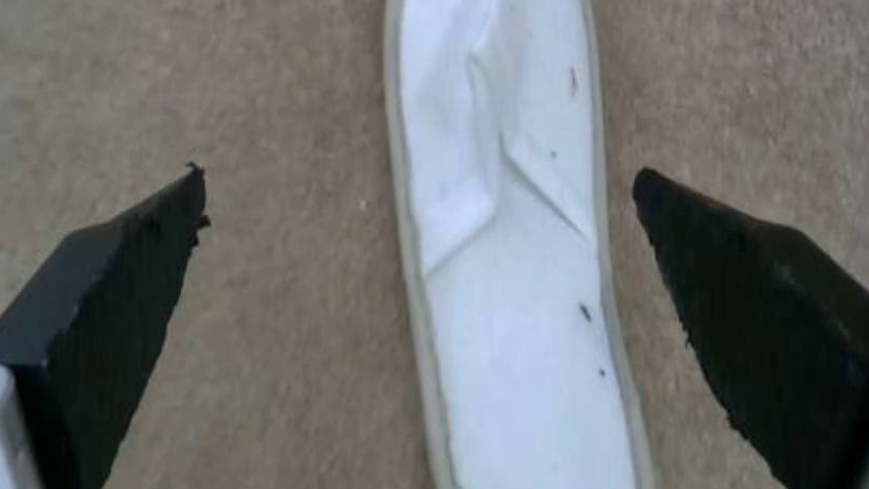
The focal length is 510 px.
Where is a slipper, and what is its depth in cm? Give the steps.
Location: (494, 111)
Endpoints: (398, 224), (605, 196)
Size in pixels = sqrt((605 - 398)**2 + (224 - 196)**2) = 209 px
Real size ~ 9.2 cm
Distance from the camera = focal length * real size / size in pixels = 510 * 9.2 / 209 = 22.4 cm
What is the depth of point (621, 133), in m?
0.26
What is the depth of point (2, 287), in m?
0.22
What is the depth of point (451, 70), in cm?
23.2
